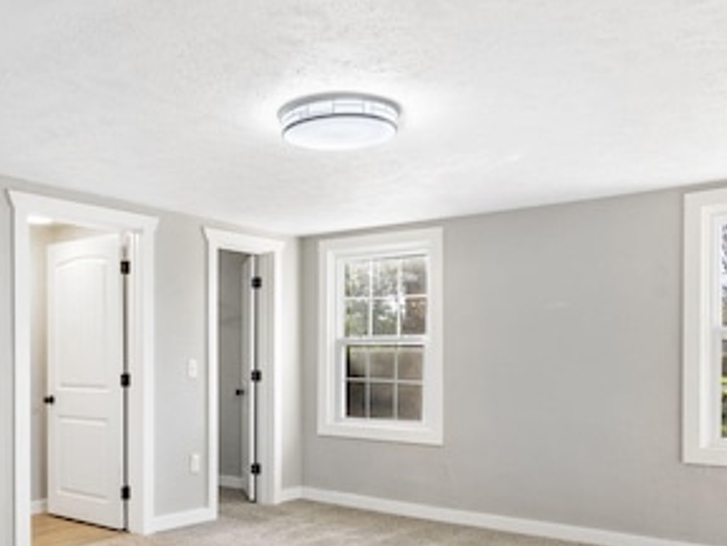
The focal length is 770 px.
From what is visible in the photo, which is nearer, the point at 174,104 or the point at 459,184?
the point at 174,104

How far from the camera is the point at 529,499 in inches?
211

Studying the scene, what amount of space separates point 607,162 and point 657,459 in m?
1.89

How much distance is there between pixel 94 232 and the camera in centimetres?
545

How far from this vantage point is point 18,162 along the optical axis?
4048 mm

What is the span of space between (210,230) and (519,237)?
2.22m

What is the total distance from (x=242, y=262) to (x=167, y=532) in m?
2.74

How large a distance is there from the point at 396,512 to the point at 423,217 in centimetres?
227

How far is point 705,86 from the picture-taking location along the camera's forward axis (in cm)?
335

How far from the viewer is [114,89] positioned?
3087 mm

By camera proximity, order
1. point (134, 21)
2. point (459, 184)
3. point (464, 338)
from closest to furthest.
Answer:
point (134, 21) → point (459, 184) → point (464, 338)

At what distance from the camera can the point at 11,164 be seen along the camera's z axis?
13.4 feet

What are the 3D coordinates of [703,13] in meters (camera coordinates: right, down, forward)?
(1.03, -0.79, 2.69)

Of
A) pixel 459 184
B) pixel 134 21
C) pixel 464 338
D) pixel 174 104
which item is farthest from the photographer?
pixel 464 338

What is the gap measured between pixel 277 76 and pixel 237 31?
415 millimetres

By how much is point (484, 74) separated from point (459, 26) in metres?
0.45

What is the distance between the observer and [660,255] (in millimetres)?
5079

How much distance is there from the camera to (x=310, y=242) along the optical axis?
661 centimetres

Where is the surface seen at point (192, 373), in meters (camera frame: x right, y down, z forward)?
(-1.26, 0.74, 5.48)

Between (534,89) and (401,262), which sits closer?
(534,89)

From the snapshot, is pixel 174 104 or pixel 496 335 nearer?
pixel 174 104

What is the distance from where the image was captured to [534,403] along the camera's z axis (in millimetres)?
5426

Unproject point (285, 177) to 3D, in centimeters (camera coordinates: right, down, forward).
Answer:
(-47, -55, 456)
